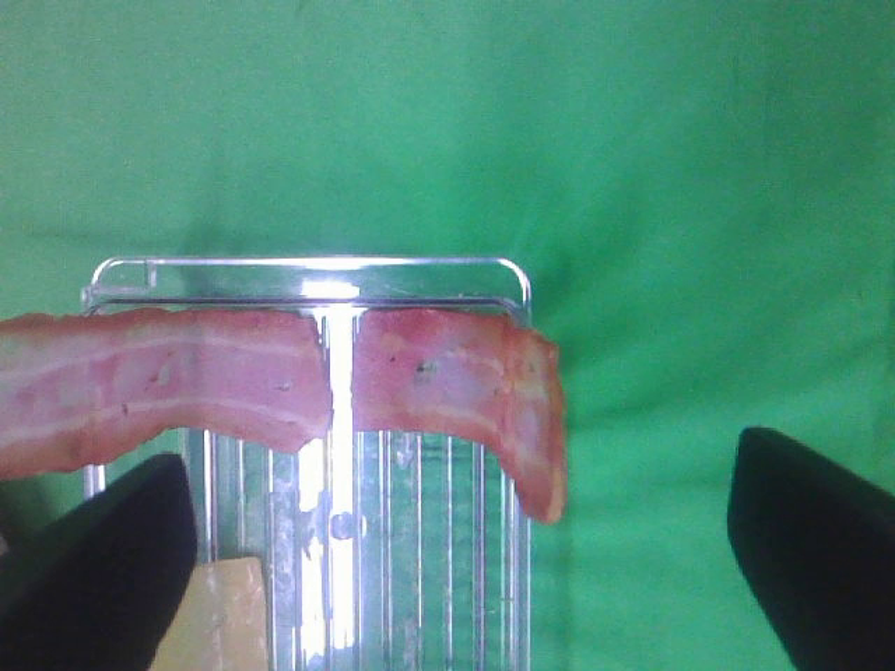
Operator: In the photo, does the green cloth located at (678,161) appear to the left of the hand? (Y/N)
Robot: N
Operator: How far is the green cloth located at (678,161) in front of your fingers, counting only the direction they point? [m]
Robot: Estimated 0.136 meters.
